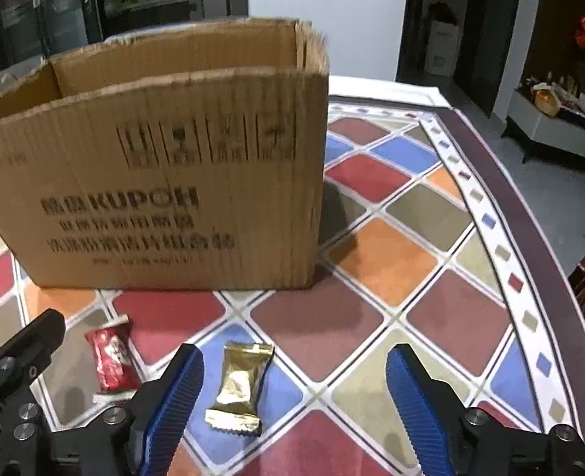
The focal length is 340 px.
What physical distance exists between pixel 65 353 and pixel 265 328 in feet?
0.48

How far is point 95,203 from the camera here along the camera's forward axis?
0.16m

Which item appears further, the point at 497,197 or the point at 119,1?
the point at 119,1

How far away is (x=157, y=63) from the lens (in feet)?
0.78

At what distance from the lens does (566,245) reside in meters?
1.28

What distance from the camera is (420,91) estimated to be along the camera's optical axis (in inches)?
21.04

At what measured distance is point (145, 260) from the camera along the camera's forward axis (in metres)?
0.20

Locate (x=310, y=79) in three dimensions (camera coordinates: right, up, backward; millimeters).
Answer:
(7, 63, -123)

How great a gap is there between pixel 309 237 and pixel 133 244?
0.11m

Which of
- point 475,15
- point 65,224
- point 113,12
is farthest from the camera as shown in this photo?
point 113,12

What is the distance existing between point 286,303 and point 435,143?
30.1 centimetres

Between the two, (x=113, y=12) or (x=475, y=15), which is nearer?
(x=475, y=15)

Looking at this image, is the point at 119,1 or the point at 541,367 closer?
the point at 541,367

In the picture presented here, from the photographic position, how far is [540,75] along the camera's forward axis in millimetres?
1645

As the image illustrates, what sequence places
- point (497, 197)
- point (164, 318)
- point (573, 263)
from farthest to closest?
1. point (573, 263)
2. point (497, 197)
3. point (164, 318)

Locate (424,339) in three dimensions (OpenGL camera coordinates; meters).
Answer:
(0.087, -0.066, -0.202)

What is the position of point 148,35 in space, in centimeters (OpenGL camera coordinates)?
(-11.5, 16.5, -21.9)

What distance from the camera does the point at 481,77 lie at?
2364 mm

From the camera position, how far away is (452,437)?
6.5cm

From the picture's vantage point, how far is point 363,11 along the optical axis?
1.04 metres

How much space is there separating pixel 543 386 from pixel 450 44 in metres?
3.47

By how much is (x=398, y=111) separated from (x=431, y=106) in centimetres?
7.6

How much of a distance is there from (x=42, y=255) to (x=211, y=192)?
0.477ft
